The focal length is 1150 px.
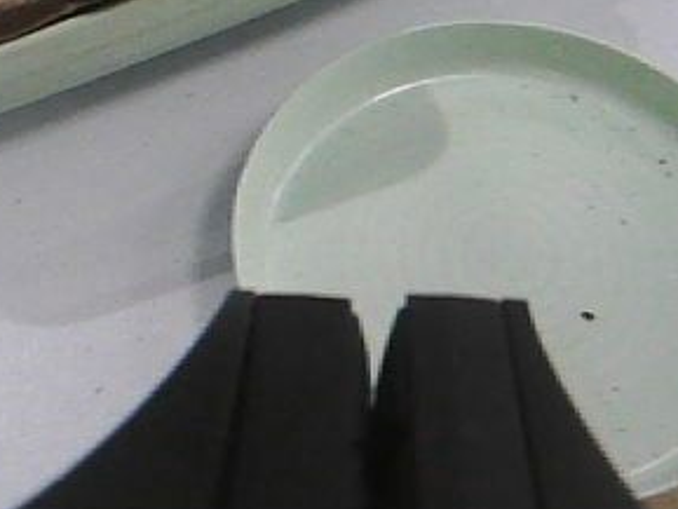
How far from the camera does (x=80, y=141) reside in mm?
410

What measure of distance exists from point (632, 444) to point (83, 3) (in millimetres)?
216

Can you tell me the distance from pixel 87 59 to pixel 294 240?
91 millimetres

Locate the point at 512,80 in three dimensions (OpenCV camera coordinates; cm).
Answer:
(6.5, -6.5, 42.3)

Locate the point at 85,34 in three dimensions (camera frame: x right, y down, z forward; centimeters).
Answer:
(-8.2, -7.1, 36.9)

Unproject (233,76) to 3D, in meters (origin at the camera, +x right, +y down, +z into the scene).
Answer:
(-0.040, -0.067, 0.429)

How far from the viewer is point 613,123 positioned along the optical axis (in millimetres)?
415

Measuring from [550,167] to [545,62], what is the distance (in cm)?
4.5

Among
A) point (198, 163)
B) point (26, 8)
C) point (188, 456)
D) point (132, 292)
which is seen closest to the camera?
point (188, 456)

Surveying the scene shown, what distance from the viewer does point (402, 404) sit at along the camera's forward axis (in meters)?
0.099

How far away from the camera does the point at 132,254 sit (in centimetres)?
38.7

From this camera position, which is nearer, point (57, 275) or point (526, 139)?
point (57, 275)

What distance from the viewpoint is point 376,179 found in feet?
1.308

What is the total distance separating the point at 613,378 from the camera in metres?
0.360

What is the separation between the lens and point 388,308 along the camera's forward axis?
37.2 cm

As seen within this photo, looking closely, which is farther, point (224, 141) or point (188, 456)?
point (224, 141)

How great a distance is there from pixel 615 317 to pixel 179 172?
156 mm

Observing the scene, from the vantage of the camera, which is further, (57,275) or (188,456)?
(57,275)

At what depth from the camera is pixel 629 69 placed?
0.412 metres

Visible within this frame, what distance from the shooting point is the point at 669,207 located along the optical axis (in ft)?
1.296

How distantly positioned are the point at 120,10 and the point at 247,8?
0.053 m

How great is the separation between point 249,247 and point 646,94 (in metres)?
0.156

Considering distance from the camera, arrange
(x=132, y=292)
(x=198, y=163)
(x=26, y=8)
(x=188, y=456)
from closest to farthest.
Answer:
(x=188, y=456)
(x=26, y=8)
(x=132, y=292)
(x=198, y=163)
